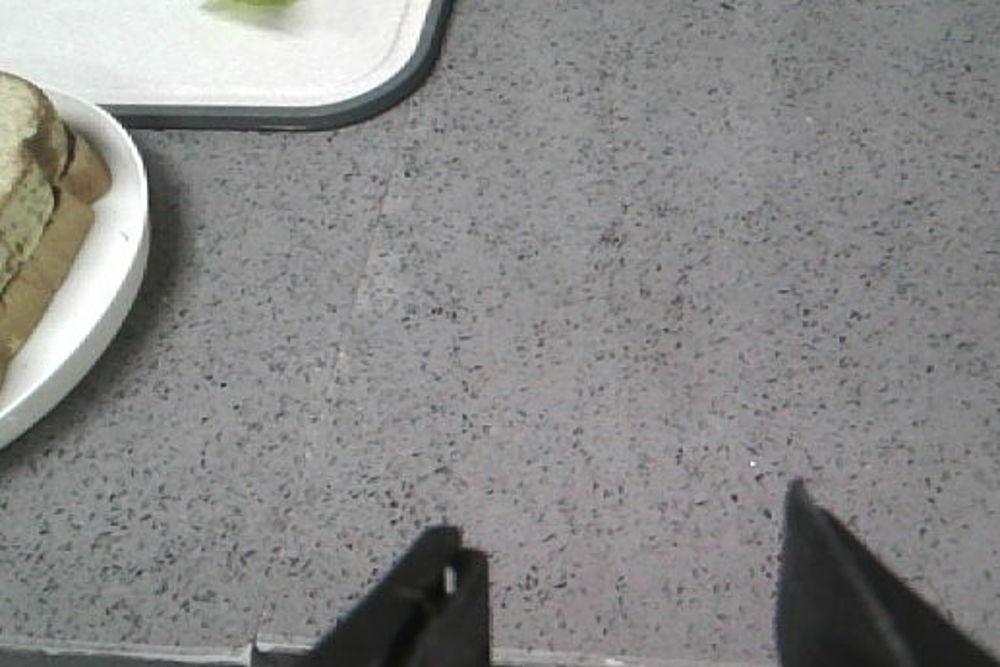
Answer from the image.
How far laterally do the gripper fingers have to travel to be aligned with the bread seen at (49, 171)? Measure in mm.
left by 194 millimeters
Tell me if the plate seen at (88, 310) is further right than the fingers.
no
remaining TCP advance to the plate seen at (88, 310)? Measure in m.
0.197 meters
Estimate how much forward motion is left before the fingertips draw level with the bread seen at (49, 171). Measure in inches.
8.8 inches
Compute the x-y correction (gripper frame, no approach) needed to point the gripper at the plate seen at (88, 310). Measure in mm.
left by 175 millimeters / down by 34 millimeters
